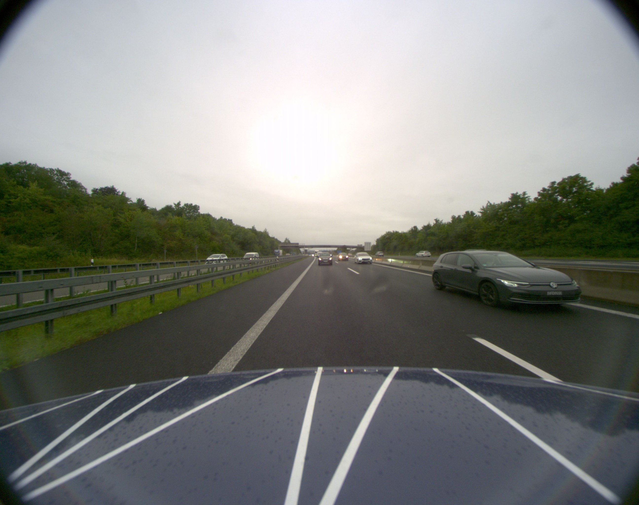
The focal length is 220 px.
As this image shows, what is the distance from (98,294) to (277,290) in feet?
22.2

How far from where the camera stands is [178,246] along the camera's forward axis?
170 feet

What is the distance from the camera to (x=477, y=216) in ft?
185

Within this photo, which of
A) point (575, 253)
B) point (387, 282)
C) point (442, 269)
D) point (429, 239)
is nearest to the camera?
point (442, 269)

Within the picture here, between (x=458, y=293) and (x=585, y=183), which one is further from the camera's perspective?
(x=585, y=183)

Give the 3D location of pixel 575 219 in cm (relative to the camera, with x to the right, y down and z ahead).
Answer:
(3932, -542, 3472)

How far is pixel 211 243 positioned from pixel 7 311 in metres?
60.7

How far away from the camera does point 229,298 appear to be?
28.7ft

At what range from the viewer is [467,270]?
6.93m

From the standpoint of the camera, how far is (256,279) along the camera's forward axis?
14.5m

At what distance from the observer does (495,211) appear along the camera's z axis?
46485mm

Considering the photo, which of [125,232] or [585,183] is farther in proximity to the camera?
[125,232]

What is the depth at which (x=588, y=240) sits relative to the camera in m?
29.8

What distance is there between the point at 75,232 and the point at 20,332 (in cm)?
4630

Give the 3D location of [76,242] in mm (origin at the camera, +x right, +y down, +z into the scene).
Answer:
(-39353, -2021, 36153)

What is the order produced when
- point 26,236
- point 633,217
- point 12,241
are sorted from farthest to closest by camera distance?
point 26,236
point 633,217
point 12,241

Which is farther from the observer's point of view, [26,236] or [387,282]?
[26,236]

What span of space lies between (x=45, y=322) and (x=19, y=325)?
0.40m

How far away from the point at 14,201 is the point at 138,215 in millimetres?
14813

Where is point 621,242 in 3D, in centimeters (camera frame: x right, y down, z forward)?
(3609, -149, 2691)

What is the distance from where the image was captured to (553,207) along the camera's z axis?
129 ft

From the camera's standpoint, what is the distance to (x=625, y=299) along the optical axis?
5.58 metres

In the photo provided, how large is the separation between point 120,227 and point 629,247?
80015 millimetres
